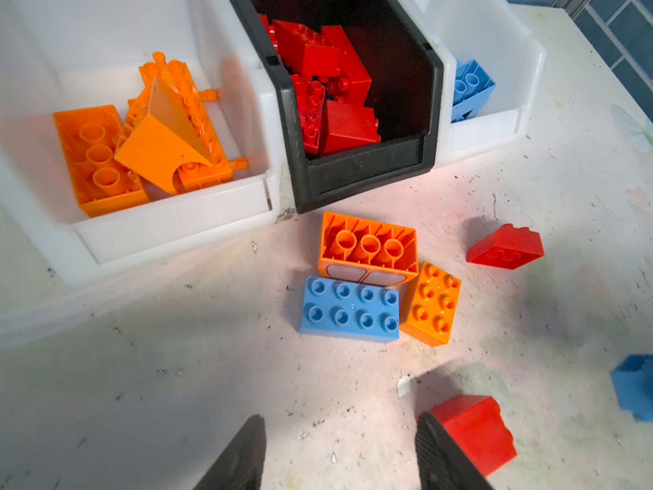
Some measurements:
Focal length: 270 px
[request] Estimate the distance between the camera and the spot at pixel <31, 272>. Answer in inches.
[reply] It's roughly 6.4 inches from the lens.
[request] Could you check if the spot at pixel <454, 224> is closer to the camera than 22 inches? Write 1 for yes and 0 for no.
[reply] 1
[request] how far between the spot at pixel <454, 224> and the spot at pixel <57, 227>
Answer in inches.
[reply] Approximately 10.3 inches.
